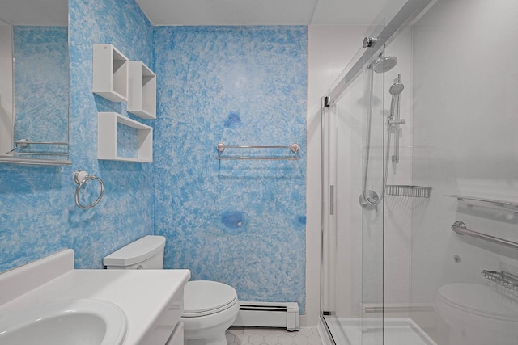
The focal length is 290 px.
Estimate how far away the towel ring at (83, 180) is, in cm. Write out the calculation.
Edges: (83, 170), (83, 209)
Physical size: about 17.6 cm
Apparent size = 209 - 170 = 39 px
Depth = focal length * physical size / apparent size = 290 * 17.6 / 39 = 130.9 cm
